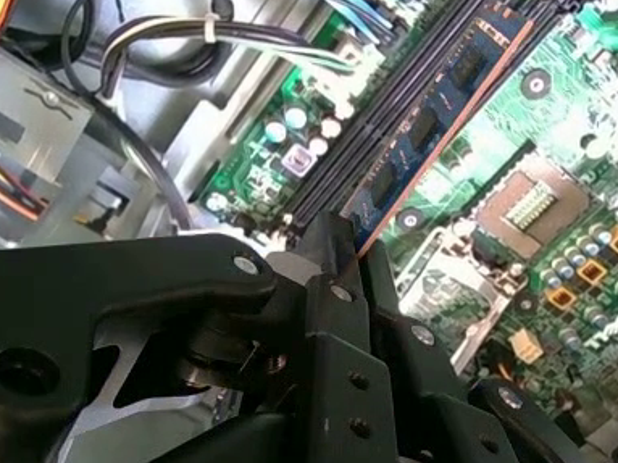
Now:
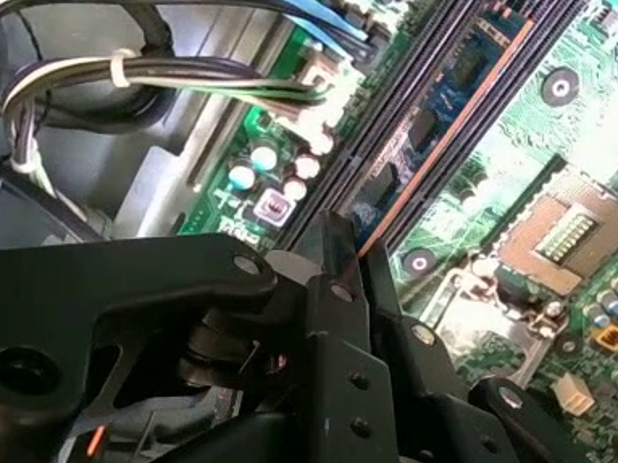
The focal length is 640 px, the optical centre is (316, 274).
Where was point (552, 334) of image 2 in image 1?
[513, 291]
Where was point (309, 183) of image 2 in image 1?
[330, 141]
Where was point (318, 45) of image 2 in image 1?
[350, 29]
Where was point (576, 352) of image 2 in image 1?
[532, 310]
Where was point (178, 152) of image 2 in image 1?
[222, 107]
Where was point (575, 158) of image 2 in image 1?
[543, 144]
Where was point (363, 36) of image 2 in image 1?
[389, 25]
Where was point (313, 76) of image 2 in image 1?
[347, 52]
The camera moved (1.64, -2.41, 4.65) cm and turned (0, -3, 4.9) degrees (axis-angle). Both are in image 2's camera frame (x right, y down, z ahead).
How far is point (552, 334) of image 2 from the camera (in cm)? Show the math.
In image 1: (513, 291)
Lens distortion: small
Without the rotation = (513, 291) rotated by (0, 3, -4.9) degrees = (551, 273)
Disparity in y = 273 - 334 = -61 px
Pixels from centre = 273 - 274 = -1 px
Depth = (focal length × move down - pixels from centre × move ahead) / disparity = (640 × (-2.41) - (-1) × 4.65) / (-61) = (-1542.4 - (-4.65)) / (-61) = -1537.75 / (-61) = 25.2 cm
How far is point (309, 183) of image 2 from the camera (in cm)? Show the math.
In image 1: (330, 141)
Lens distortion: small
Without the rotation = (330, 141) rotated by (0, 3, -4.9) degrees = (352, 139)
Disparity in y = 139 - 183 = -44 px
Pixels from centre = 139 - 274 = -135 px
Depth = (focal length × move down - pixels from centre × move ahead) / disparity = (640 × (-2.41) - (-135) × 4.65) / (-44) = (-1542.4 - (-627.75)) / (-44) = -914.65 / (-44) = 20.8 cm
